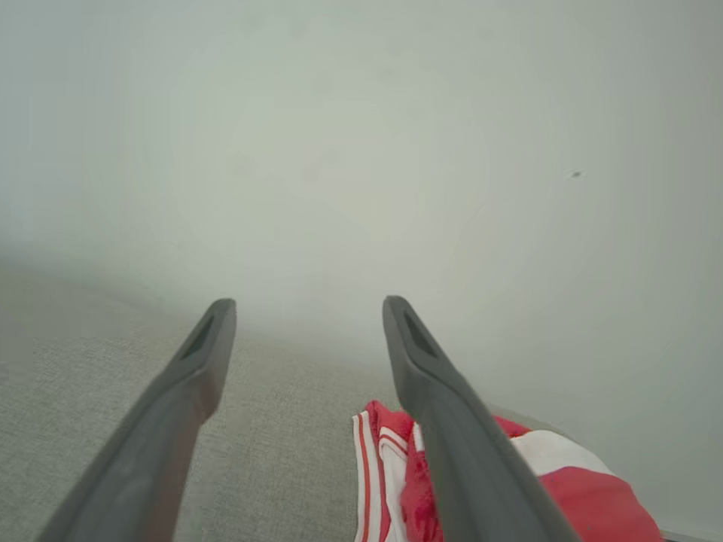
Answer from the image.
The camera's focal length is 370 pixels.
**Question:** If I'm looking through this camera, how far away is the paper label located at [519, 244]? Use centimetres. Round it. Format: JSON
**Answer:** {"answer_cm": null}

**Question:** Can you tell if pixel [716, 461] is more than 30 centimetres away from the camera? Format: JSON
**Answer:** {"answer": true}

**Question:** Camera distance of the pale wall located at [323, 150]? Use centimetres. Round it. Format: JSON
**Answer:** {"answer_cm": 40}

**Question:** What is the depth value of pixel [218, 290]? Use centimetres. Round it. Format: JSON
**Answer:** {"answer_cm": 47}

